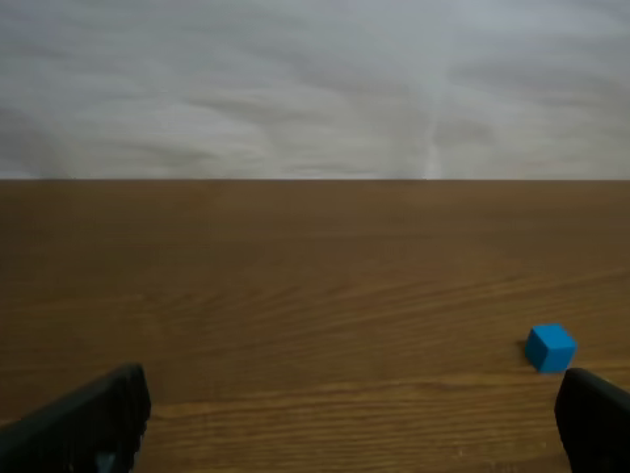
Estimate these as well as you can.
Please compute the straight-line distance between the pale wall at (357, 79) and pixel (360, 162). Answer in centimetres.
12.3 centimeters
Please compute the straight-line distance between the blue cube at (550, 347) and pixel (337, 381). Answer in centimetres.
16.9 centimeters
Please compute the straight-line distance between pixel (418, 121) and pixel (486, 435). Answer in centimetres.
46.1 centimeters
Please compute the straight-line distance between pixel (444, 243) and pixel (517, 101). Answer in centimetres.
28.6 centimeters
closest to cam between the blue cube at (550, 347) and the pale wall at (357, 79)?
the blue cube
